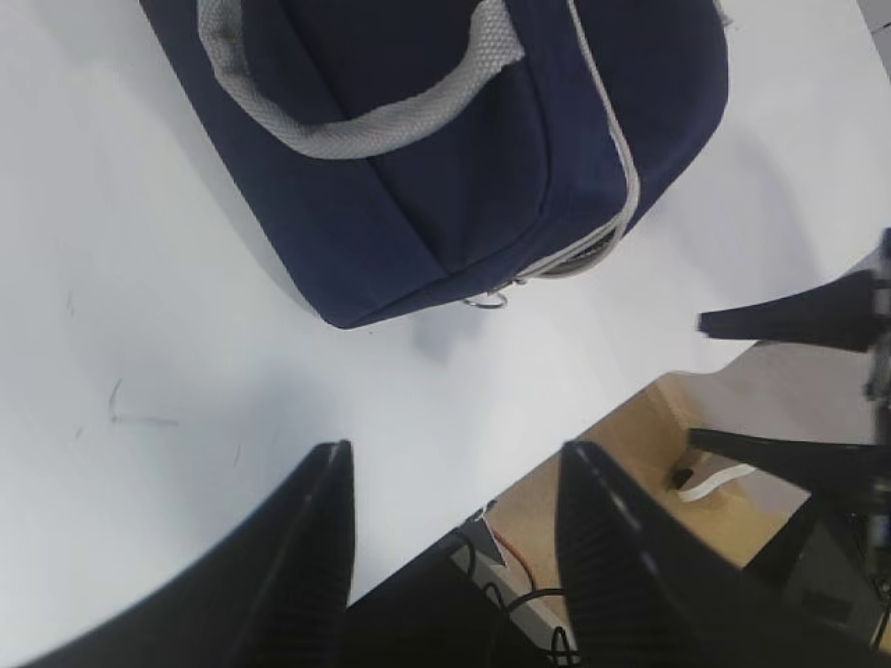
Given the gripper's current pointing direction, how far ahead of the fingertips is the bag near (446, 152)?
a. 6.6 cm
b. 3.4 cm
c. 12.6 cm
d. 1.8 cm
c
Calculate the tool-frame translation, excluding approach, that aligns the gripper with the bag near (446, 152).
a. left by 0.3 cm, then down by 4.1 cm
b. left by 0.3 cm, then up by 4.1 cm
b
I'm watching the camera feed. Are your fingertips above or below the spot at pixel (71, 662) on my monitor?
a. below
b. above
b
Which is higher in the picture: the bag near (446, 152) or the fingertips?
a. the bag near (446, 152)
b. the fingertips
a
